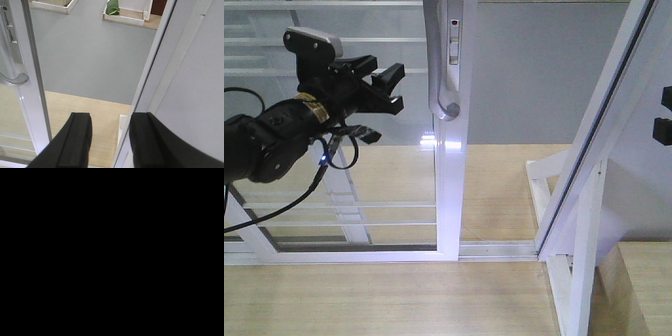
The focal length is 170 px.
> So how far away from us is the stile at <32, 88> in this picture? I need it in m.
About 0.506 meters.
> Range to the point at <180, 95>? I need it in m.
About 0.439 meters.
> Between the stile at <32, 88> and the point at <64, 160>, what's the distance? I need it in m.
About 0.483 meters.
